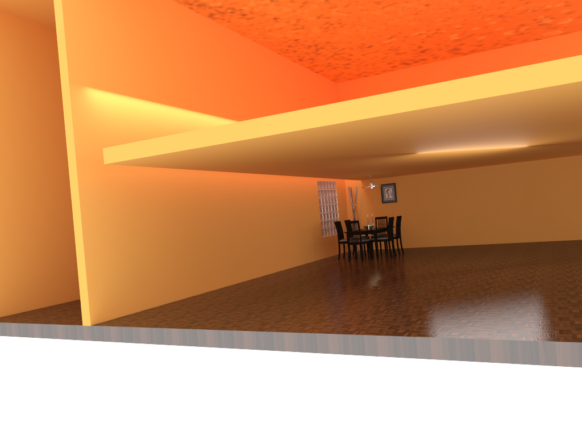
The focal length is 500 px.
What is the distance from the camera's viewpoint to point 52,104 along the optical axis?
7.60 metres

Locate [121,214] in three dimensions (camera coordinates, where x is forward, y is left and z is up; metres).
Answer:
(6.00, 2.02, 0.04)

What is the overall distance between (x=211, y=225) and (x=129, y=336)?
2.62 metres

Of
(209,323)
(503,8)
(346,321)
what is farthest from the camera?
(503,8)

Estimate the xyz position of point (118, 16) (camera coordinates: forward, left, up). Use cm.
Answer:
(620, 212, 249)

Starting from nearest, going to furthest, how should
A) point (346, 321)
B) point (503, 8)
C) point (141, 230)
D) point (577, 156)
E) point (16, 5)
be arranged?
point (346, 321)
point (141, 230)
point (16, 5)
point (503, 8)
point (577, 156)

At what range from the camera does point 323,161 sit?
22.9 ft

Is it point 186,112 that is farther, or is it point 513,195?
point 513,195

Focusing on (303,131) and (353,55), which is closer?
(303,131)

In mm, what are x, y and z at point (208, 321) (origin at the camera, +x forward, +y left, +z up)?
(5177, 849, -1060)

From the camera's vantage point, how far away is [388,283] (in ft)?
22.0

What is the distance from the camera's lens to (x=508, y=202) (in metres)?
10.9

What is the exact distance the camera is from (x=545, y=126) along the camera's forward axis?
533 cm

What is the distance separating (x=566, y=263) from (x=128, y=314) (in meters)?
5.94

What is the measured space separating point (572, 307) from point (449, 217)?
723 centimetres

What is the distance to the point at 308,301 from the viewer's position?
5.84 metres

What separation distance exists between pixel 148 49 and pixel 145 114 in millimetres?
902

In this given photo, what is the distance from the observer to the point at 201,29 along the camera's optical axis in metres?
7.70

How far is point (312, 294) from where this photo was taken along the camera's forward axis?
20.6 feet

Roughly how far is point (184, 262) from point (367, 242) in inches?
168

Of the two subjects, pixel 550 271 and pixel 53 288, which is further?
pixel 53 288

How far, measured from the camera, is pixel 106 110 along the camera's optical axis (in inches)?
233

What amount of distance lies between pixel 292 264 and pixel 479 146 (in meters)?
4.31
